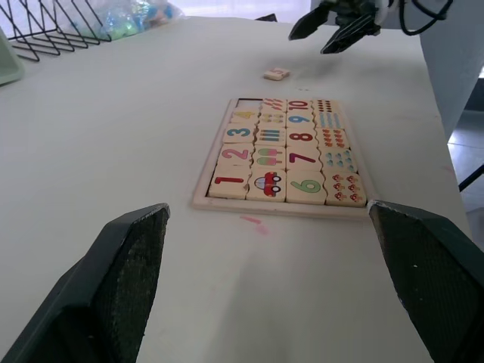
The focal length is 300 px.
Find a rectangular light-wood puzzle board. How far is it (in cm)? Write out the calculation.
Pixel: (284, 156)
Edge pixels: (210, 150), (363, 161)
Apparent span = sqrt((363 - 210)^2 + (161 - 150)^2) = 153 px
Actual span: about 12.9 cm
Depth = focal length * actual span / apparent span = 300 * 12.9 / 153 = 25.3 cm
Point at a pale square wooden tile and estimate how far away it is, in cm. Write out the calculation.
Pixel: (268, 156)
Edge pixels: (253, 157), (285, 158)
Apparent span = sqrt((285 - 253)^2 + (158 - 157)^2) = 32 px
Actual span: about 2.7 cm
Depth = focal length * actual span / apparent span = 300 * 2.7 / 32 = 25.3 cm
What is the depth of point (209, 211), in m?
0.204
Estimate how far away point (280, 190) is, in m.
0.215
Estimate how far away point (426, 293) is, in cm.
7.2
